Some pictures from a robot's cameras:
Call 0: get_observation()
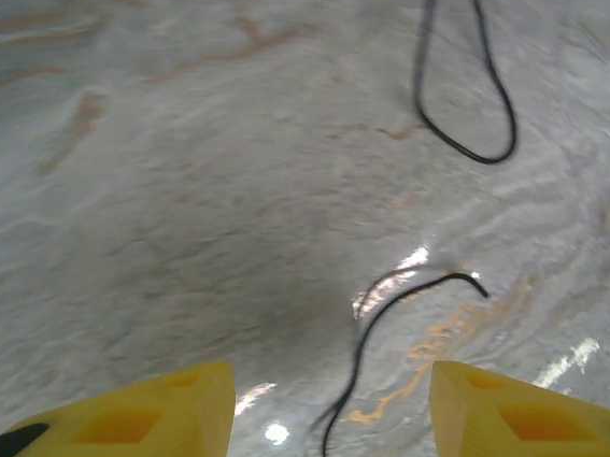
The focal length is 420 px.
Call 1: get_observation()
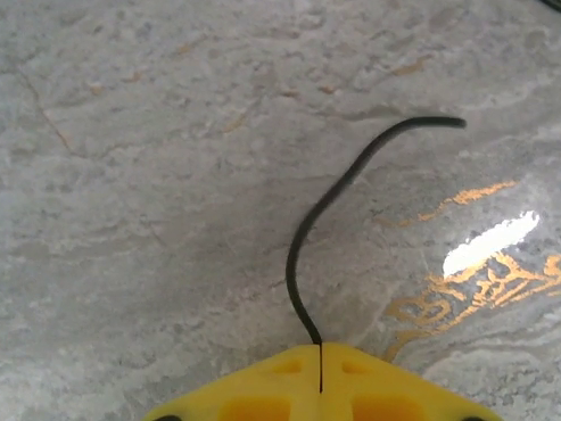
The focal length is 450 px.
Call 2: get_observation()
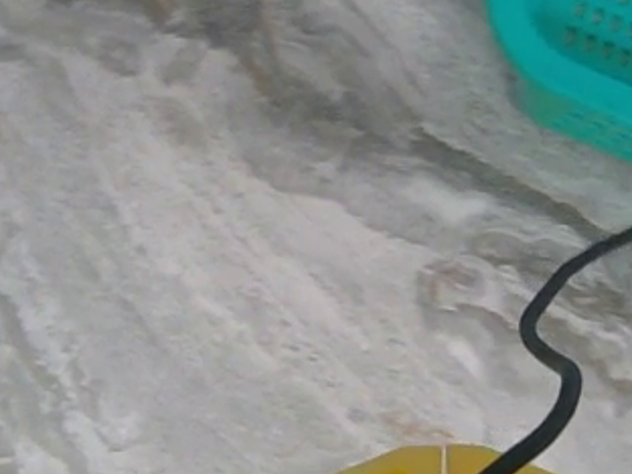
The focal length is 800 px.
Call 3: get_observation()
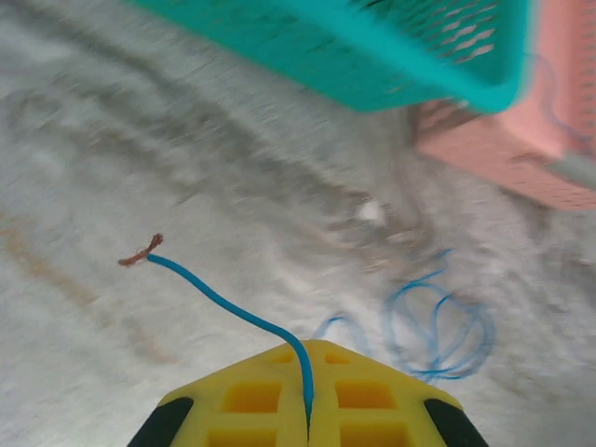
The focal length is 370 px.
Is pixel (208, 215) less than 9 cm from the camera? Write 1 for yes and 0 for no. 0
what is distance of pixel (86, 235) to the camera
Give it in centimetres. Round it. 19 cm.
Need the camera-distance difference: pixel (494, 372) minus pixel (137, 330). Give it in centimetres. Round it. 10 cm.
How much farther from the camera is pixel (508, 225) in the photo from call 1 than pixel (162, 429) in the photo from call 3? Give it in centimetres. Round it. 3 cm.
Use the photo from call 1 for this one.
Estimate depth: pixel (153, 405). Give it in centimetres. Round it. 10 cm.
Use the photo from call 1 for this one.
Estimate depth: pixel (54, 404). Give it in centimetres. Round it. 10 cm.
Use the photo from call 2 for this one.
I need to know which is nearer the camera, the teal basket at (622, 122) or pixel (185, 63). The teal basket at (622, 122).
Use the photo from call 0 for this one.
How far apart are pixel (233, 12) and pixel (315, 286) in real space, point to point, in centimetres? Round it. 8 cm.
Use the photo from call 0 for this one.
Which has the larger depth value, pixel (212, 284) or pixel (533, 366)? Pixel (533, 366).
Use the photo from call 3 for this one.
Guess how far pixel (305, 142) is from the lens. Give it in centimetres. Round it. 25 cm.
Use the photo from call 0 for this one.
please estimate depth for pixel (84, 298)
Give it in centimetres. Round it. 11 cm.
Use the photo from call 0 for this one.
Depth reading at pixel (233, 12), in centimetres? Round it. 11 cm.
